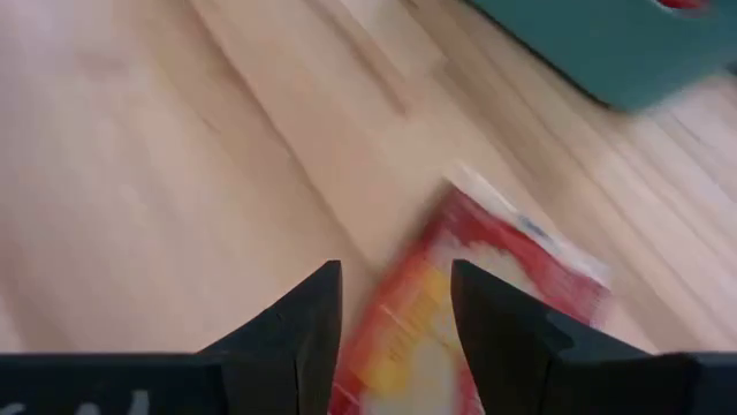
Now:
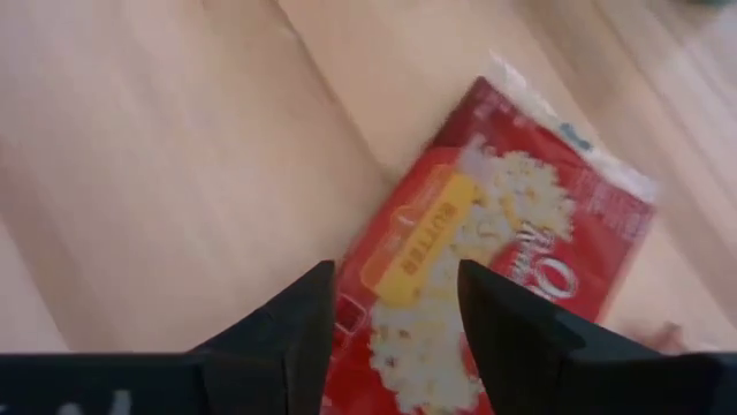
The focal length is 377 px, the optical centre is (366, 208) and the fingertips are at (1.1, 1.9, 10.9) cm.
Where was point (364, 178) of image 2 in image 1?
[351, 271]
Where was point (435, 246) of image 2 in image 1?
[416, 334]
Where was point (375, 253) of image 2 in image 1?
[362, 344]
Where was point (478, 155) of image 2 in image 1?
[449, 248]
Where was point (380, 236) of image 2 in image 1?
[364, 330]
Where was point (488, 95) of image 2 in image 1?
[456, 198]
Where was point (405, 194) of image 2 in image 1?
[387, 284]
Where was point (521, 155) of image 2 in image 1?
[487, 246]
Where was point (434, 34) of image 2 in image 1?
[408, 147]
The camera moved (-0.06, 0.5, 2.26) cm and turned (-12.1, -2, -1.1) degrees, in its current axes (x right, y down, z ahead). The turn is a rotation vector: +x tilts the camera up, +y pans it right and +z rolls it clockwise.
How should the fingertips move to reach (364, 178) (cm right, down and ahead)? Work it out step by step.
In image 1: (351, 271)
Lens distortion: small
Corrected for the turn = (351, 271) rotated by (12.1, 2, 1.1) degrees = (364, 191)
Parallax in y = 191 − 178 = 13 px
Pixels from centre = 191 − 208 = -17 px
Depth = (focal length × move down − pixels from centre × move ahead) ÷ parallax = (377 × 0.5 − (-17) × 2.26) ÷ 13 = (188.5 − (-38.42)) ÷ 13 = 226.92 ÷ 13 = 17.5 cm
Right of the camera = (x − centre x) × depth ÷ focal length = (364 − 366) × 17.5 ÷ 377 = -0.1 cm
Down from the camera = (y − centre y) × depth ÷ focal length = (178 − 208) × 17.5 ÷ 377 = -1.4 cm
From the fingertips = (right, down, depth) − fingertips = (-0.1, -1.4, 17.5) − (1.1, 1.9, 10.9) = (-1.2, -3.3, 6.6) cm
Is that point where the fingertips would close? no
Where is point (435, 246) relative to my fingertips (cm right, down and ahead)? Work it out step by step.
In image 1: (416, 334)
Lens distortion: small
Corrected for the turn = (416, 334) rotated by (12.1, 2, 1.1) degrees = (425, 252)
Parallax in x = 425 − 435 = -10 px
Pixels from centre = 425 − 366 = 59 px
Depth = (focal length × move right − pixels from centre × move ahead) ÷ parallax = (377 × (-0.06) − 59 × 2.26) ÷ (-10) = (-22.62 − 133.34) ÷ (-10) = -155.96 ÷ (-10) = 15.6 cm
Right of the camera = (x − centre x) × depth ÷ focal length = (435 − 366) × 15.6 ÷ 377 = 2.9 cm
Down from the camera = (y − centre y) × depth ÷ focal length = (246 − 208) × 15.6 ÷ 377 = 1.6 cm
From the fingertips = (right, down, depth) − fingertips = (2.9, 1.6, 15.6) − (1.1, 1.9, 10.9) = (1.8, -0.3, 4.7) cm
Is that point where the fingertips would close? no
